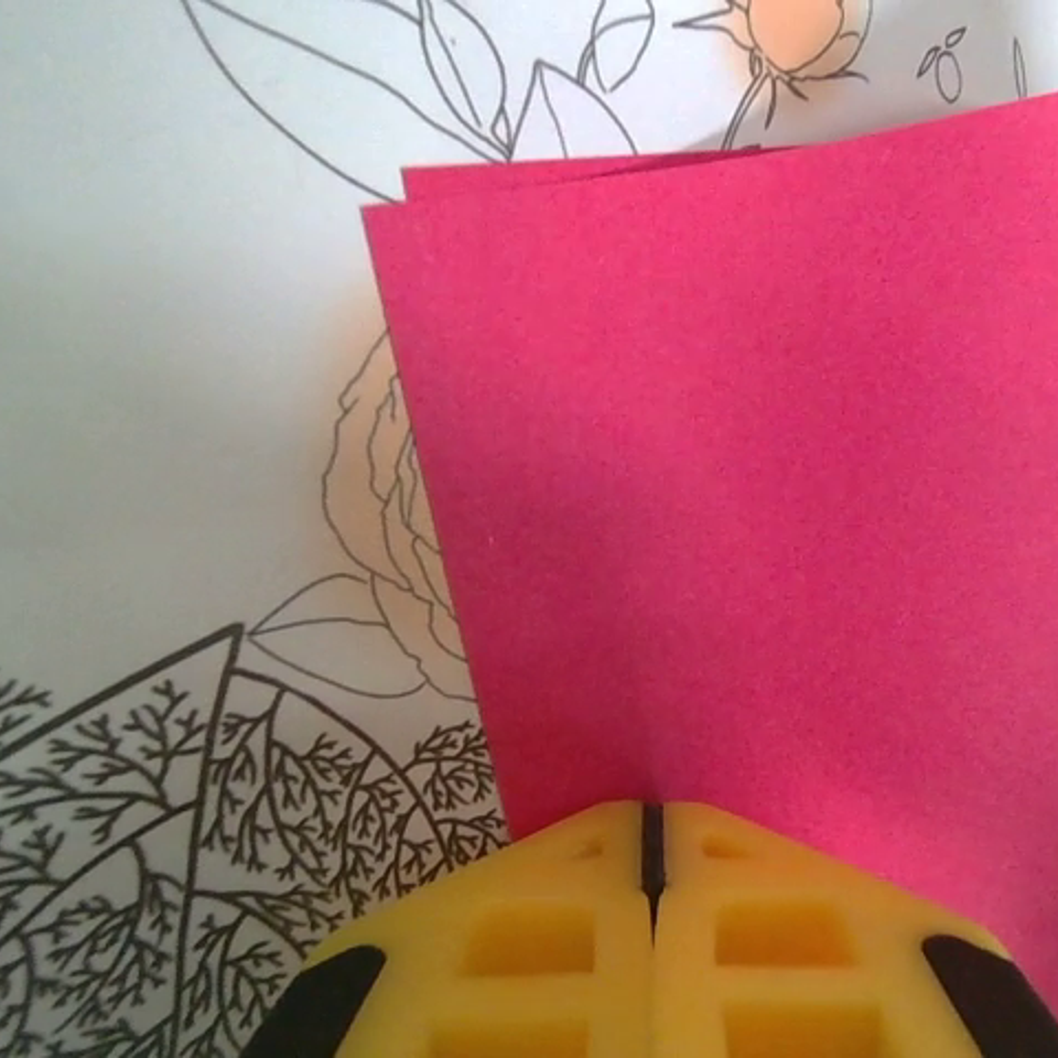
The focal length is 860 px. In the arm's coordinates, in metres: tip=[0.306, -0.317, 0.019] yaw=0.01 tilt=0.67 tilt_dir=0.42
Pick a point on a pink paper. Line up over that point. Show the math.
Pink paper: pixel (812, 441)
Going straight down, the gripper lands at: (636, 833)
Error right in the picture ≈ 0.015 m
Error up in the picture ≈ 0.043 m
Picture right, in the arm's axes = (cos(yaw), sin(yaw)) = (cos(0.01), sin(0.01)) = (1.000, 0.010)
Picture up, in the arm's axes = (-sin(yaw), cos(yaw)) = (-0.010, 1.000)
Move = error right × picture right + error up × picture up = 0.015 × (1.000, 0.010) + 0.043 × (-0.010, 1.000) = (0.015, 0.043) m
New position = tip + move = (0.306, -0.317) + (0.015, 0.043) = (0.321, -0.274) m
Length of the move = √(0.015² + 0.043²) = 0.046 m
Already lined up (within 0.02 m)? 0.046 ≥ 0.02, so no
